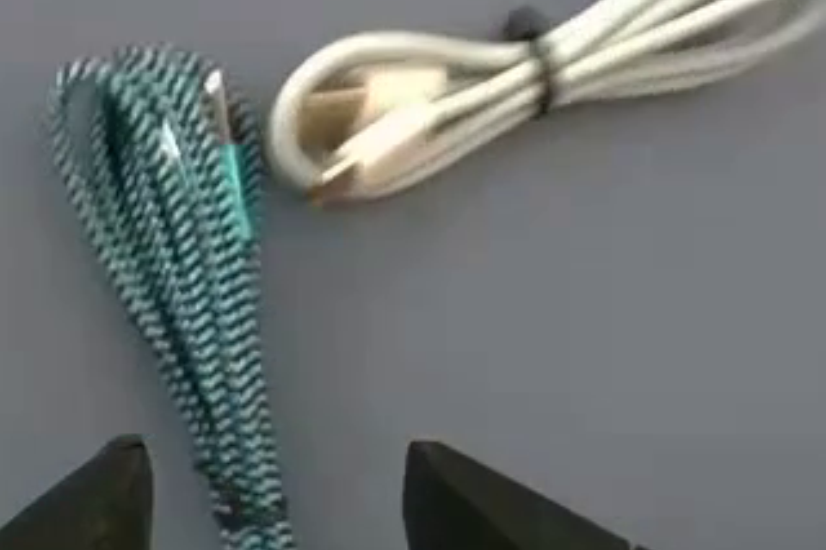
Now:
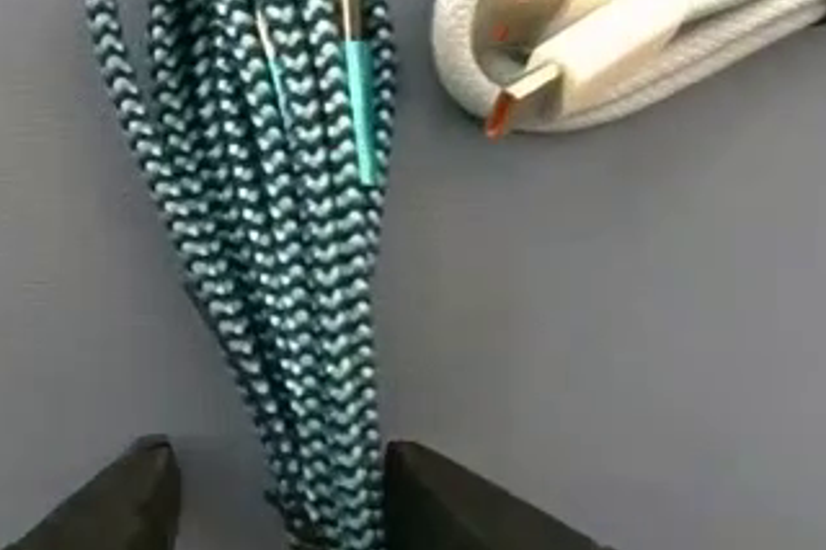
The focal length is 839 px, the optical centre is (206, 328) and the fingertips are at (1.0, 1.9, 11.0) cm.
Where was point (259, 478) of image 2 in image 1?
[188, 451]
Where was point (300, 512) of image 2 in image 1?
[219, 472]
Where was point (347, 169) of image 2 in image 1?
[234, 230]
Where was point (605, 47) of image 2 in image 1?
[379, 145]
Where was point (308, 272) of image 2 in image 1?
[212, 302]
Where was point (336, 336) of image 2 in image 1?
[234, 346]
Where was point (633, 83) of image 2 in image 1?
[408, 167]
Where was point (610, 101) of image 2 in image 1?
[393, 179]
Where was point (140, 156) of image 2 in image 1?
[90, 229]
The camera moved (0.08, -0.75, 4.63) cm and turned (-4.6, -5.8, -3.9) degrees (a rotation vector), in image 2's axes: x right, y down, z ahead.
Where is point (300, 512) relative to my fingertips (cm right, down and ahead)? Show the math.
In image 1: (219, 472)
Lens distortion: small
Corrected for the turn = (219, 472) rotated by (4.6, 5.8, 3.9) degrees = (296, 408)
Parallax in y = 408 - 512 = -104 px
Pixels from centre = 408 - 328 = 80 px
Depth = (focal length * move down - pixels from centre * move ahead) / parallax = (839 * (-0.75) - 80 * 4.63) / (-104) = (-629.25 - 370.4) / (-104) = -999.65 / (-104) = 9.6 cm
Right of the camera = (x - centre x) * depth / focal length = (300 - 206) * 9.6 / 839 = 1.1 cm
Down from the camera = (y - centre y) * depth / focal length = (512 - 328) * 9.6 / 839 = 2.1 cm
Offset = (right, down, depth) - fingertips = (1.1, 2.1, 9.6) - (1.0, 1.9, 11.0) = (0.1, 0.2, -1.4) cm
Between the fingers? yes
